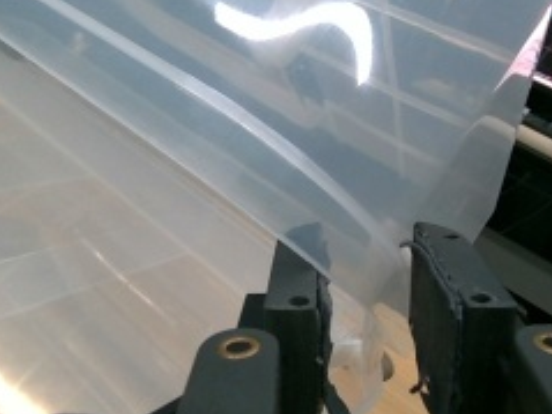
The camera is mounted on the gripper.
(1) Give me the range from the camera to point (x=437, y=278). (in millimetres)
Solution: 82 millimeters.
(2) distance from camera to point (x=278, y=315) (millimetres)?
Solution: 76 millimeters.
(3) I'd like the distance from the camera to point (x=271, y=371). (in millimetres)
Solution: 64 millimeters.
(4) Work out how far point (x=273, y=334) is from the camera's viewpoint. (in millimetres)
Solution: 77 millimeters.
